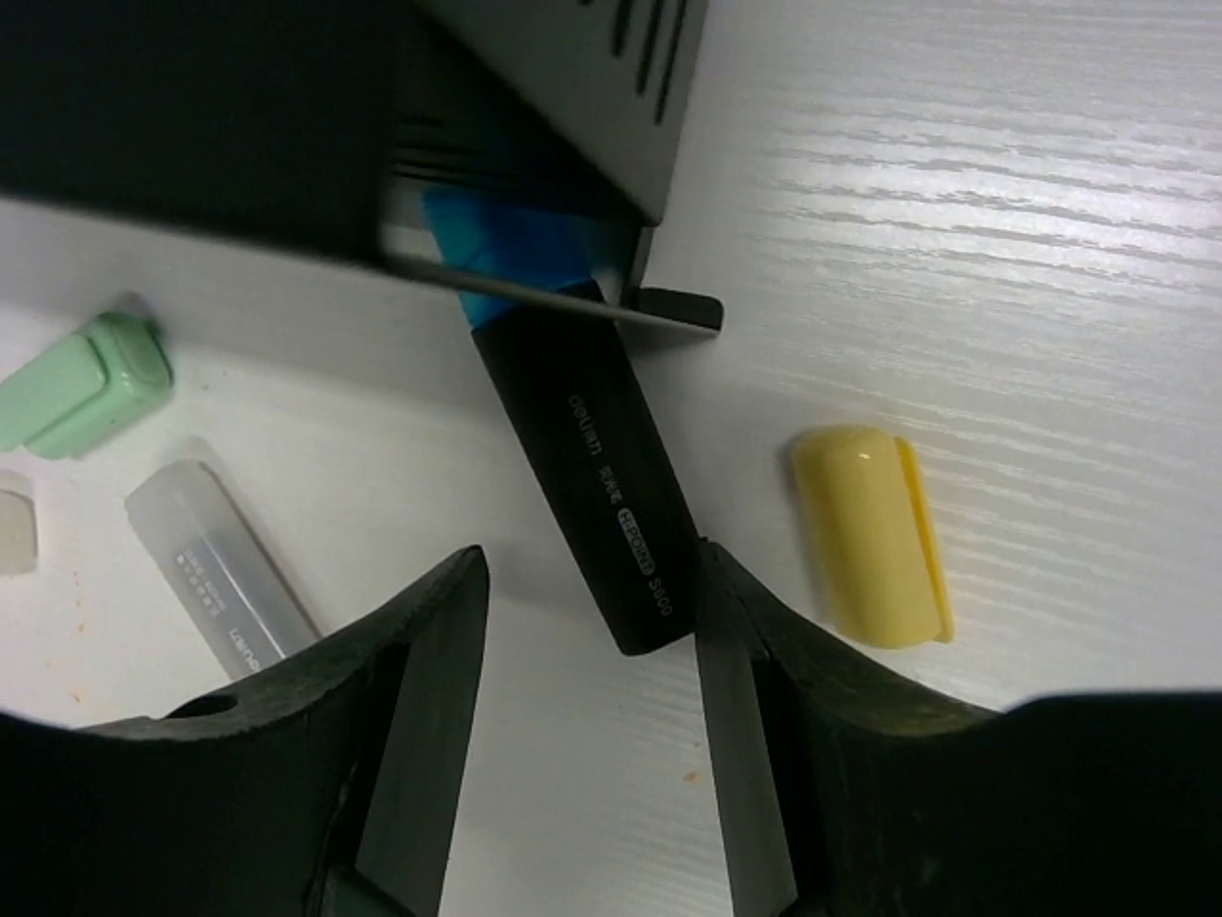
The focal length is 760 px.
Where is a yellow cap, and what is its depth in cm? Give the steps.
Pixel: (860, 472)
Edge pixels: (847, 428), (896, 646)
Span in pixels = sqrt((896 - 847)^2 + (646 - 428)^2) = 223 px
Physical span: about 4.0 cm
Distance = focal length * physical span / span in pixels = 760 * 4.0 / 223 = 13.6 cm
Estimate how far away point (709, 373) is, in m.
0.153
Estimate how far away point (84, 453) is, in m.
0.196
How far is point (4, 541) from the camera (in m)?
0.199
